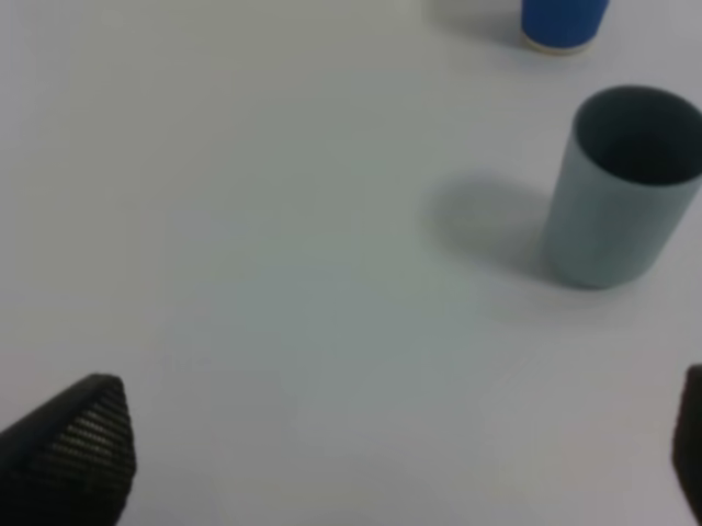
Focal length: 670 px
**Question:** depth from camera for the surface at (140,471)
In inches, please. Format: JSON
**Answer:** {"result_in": 14.6}

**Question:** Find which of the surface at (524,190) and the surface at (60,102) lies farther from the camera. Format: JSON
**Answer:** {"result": "surface at (60,102)"}

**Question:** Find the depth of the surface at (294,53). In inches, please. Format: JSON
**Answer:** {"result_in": 24.0}

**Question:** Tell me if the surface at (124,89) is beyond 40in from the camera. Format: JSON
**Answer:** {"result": false}

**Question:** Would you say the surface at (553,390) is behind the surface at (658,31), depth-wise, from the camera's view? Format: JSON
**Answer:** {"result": false}

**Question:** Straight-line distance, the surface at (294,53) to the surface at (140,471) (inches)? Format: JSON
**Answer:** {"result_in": 15.4}

